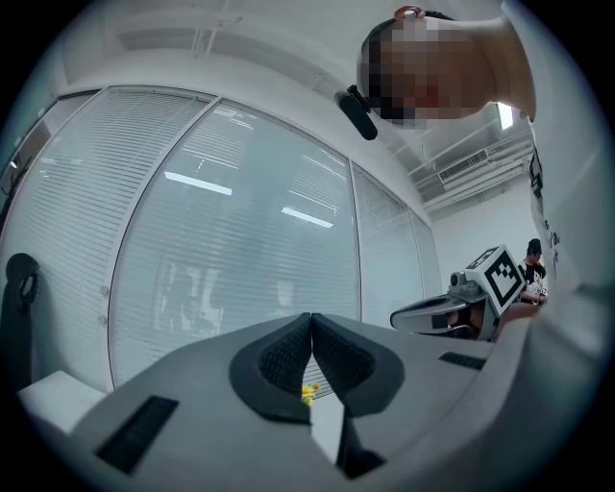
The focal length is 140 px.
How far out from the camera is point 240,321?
0.423 meters

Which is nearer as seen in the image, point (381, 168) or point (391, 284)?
point (391, 284)

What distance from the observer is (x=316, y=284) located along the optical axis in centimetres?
61.4

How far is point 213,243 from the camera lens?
17.47 inches

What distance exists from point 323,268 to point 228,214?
457mm

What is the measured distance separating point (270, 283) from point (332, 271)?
1.003ft

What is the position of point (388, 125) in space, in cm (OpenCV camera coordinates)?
(111.6, -164.7, 153.6)

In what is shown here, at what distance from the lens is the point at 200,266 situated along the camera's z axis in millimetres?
402

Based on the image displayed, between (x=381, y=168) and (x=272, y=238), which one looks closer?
(x=272, y=238)

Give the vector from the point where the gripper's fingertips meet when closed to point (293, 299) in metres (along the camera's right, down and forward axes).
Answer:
(-0.066, 0.165, 0.433)

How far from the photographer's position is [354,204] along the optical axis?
92.2cm

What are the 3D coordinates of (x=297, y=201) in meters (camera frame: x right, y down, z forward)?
(-0.053, -0.203, 0.681)

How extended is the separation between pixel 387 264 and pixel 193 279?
1084 mm

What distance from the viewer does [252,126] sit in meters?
0.663

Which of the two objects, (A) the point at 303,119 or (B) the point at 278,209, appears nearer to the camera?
(B) the point at 278,209

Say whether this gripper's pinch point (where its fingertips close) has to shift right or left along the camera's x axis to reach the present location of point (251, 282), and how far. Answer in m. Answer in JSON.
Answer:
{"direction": "left", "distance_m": 0.208}

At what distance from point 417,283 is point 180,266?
1.691 meters

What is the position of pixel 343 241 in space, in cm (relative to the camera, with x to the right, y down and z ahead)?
(18.9, -0.9, 77.0)

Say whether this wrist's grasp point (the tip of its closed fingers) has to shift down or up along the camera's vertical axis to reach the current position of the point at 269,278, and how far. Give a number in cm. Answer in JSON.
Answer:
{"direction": "down", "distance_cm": 7.5}

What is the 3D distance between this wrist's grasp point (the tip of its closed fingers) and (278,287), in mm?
448

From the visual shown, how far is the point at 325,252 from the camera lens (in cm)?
68.7

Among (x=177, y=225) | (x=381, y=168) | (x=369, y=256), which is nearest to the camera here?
(x=177, y=225)

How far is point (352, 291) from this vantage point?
0.710m

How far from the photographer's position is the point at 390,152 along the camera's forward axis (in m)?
1.943

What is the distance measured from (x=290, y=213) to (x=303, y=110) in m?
1.037

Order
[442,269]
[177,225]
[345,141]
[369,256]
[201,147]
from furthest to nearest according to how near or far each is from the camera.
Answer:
1. [442,269]
2. [345,141]
3. [369,256]
4. [201,147]
5. [177,225]

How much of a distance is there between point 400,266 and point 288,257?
3.126 ft
